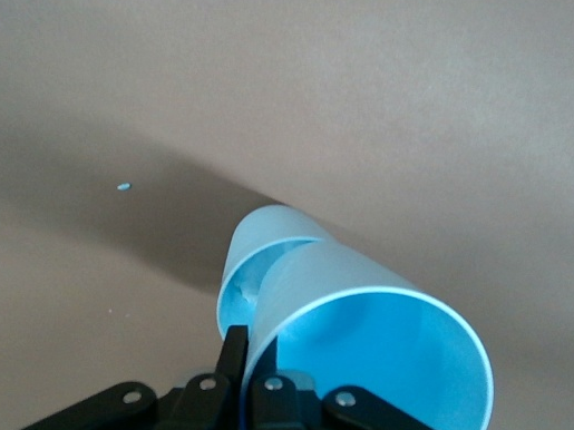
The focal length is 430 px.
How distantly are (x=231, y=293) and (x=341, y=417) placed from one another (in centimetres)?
13.0

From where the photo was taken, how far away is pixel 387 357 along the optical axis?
7.39 inches

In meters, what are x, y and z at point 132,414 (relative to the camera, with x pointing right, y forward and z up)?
(-0.038, 0.106, -0.049)

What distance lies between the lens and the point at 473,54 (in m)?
0.256

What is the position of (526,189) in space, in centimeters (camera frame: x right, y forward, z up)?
(16.2, 29.3, 1.7)

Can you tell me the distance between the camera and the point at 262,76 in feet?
0.803

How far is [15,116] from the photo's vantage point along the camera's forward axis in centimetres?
23.4

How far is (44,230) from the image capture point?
0.850 ft

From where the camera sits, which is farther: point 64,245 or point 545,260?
point 545,260

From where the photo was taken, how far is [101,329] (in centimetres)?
28.8

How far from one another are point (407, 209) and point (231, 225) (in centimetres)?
11.6

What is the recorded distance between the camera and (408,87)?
0.258 metres

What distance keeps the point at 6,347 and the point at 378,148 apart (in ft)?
0.905

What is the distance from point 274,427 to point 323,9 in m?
0.216

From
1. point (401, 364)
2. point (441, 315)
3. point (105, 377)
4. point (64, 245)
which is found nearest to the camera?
point (441, 315)

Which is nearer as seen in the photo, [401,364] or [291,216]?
[401,364]

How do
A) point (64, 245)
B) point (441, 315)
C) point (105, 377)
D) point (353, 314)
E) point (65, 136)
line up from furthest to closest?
point (105, 377), point (64, 245), point (65, 136), point (353, 314), point (441, 315)

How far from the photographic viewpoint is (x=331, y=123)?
26.0 cm

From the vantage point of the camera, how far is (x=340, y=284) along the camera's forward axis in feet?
0.431

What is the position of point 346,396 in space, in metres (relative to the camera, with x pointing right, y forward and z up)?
(0.015, 0.112, -0.046)

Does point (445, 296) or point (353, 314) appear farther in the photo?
point (445, 296)

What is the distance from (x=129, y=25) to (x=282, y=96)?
9.1 centimetres

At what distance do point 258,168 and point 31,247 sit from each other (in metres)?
0.148
